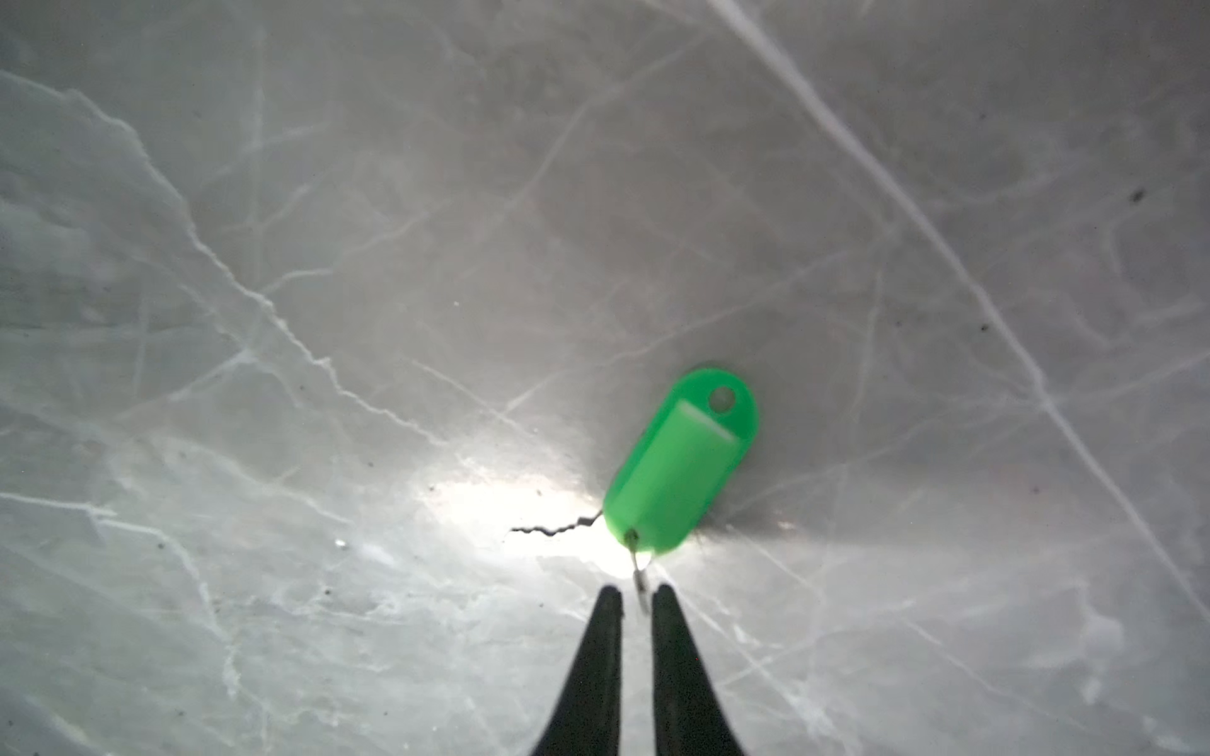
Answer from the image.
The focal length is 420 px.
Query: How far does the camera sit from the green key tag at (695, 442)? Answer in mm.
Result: Approximately 97 millimetres.
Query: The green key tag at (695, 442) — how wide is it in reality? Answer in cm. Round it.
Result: Maybe 2 centimetres.
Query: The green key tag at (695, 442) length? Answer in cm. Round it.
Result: About 5 centimetres, I think.
